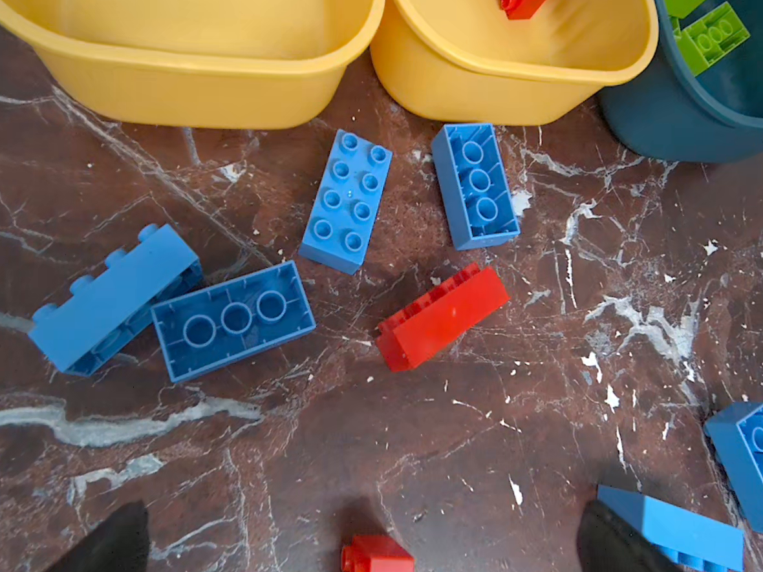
Compared with the jaws, is the red lego located at (456, 306) on the left or the right?
A. right
B. left
A.
left or right of the gripper, the on-edge blue lego located at (86, 329)?
A. right
B. left
B.
find the forward offset of the red lego located at (456, 306) from the fingertips along the approach axis
A. 12cm
B. 58cm
C. 27cm
A.
Still short of the on-edge blue lego located at (86, 329) after the jaws advance 10cm straight ahead?
A. No
B. Yes
A.
